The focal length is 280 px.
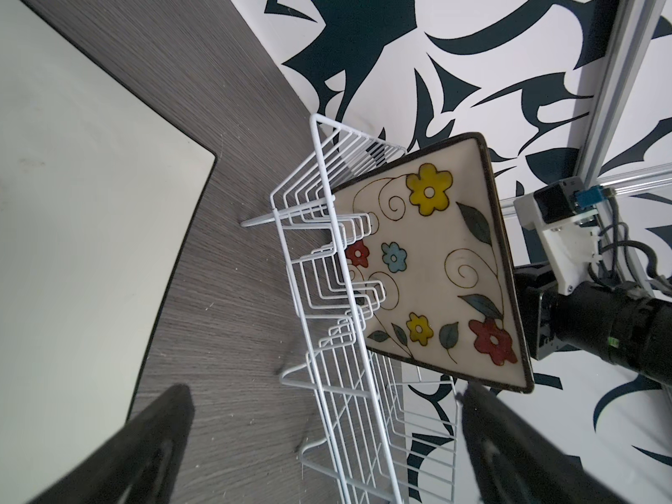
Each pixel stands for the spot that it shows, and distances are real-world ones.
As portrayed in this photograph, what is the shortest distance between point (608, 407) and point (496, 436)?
0.664 m

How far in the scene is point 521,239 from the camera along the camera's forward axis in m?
0.684

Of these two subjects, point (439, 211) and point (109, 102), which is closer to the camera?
point (109, 102)

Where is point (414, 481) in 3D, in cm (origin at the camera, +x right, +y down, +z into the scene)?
(16.5, 45.8, 63.0)

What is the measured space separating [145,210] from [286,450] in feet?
0.805

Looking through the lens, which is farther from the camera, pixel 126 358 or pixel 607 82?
pixel 607 82

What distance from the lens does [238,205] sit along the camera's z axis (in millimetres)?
271

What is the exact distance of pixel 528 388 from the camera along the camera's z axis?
24.5cm

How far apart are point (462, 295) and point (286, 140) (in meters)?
0.272

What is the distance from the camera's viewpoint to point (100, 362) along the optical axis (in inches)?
6.18

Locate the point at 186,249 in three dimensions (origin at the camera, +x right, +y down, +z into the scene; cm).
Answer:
(-11.8, -0.2, 21.6)

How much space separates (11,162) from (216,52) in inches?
8.13

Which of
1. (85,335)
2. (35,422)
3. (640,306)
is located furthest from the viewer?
(640,306)

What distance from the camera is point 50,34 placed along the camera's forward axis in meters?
0.153

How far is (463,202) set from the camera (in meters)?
0.254

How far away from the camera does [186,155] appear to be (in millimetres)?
217

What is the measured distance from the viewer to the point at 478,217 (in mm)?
245

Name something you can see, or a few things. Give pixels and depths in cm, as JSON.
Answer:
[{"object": "white square plate", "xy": [434, 261], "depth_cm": 29.2}]
